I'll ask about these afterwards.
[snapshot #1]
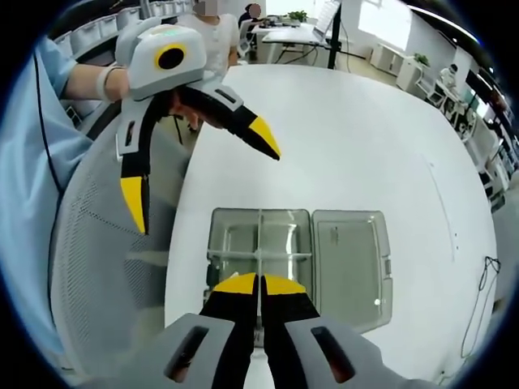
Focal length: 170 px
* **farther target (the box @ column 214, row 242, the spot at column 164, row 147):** spot at column 164, row 147
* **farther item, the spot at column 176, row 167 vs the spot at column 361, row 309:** spot at column 176, row 167
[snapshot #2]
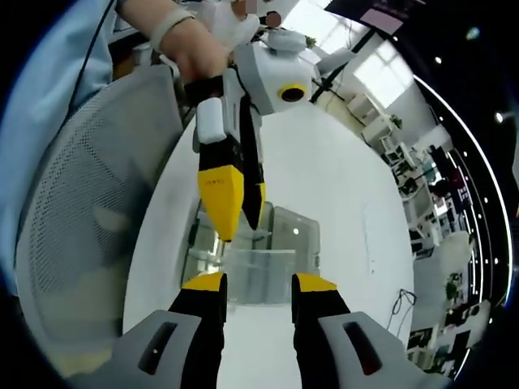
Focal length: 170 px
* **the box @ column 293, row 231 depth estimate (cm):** 30.7
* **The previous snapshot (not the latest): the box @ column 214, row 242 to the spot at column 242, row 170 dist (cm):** 13.8
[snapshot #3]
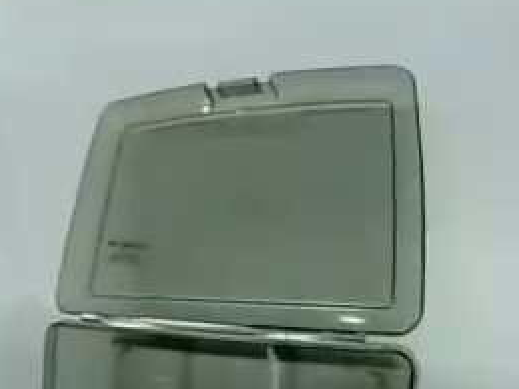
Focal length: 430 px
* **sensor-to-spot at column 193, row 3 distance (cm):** 28.3
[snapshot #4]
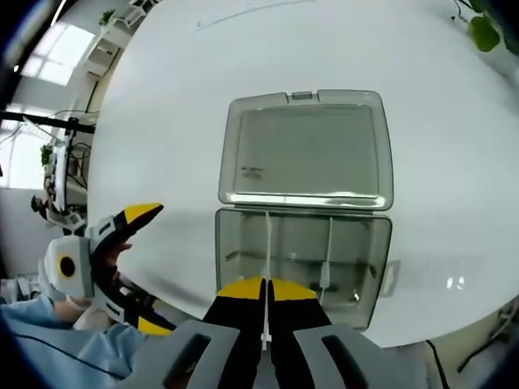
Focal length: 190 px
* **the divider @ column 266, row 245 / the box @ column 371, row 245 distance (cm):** 11.6
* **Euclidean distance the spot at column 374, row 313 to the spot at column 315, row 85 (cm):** 28.3
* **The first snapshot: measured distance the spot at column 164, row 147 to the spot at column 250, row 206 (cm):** 18.3
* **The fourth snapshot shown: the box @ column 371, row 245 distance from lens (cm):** 16.3
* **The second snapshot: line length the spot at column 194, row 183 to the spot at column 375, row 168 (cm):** 89.8
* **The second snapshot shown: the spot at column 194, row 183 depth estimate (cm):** 28.6
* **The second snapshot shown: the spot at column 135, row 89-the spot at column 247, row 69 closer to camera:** spot at column 247, row 69
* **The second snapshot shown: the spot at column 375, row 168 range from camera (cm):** 76.9
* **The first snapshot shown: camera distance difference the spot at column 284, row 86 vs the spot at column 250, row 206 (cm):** 16.5
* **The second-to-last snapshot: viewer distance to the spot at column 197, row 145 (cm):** 20.5
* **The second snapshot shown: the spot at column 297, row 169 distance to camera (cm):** 42.6
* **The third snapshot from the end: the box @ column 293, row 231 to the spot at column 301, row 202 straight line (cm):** 9.6
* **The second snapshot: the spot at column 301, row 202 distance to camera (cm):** 38.3
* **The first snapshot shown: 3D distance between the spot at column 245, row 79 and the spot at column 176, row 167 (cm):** 37.6
